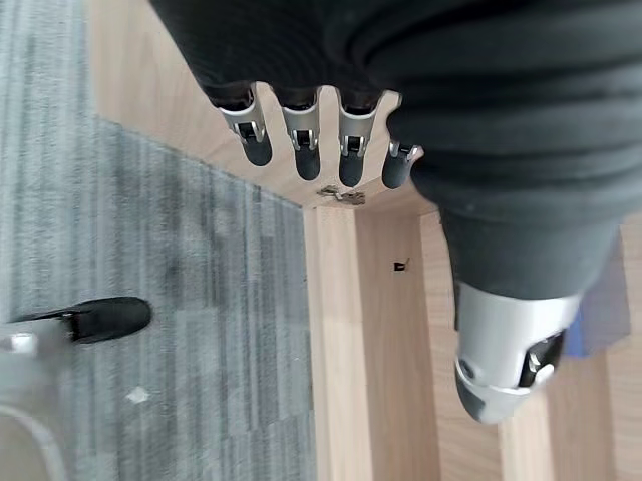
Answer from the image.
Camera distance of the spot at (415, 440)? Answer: Approximately 743 millimetres.
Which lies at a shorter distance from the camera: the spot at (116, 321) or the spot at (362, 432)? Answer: Pretty sure it's the spot at (116, 321).
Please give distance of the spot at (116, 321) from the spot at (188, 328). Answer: Around 109 millimetres, point to point.
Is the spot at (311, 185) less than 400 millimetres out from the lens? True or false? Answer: False
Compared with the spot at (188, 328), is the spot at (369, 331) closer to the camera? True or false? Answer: False
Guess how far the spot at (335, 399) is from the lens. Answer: It's about 647 millimetres away.
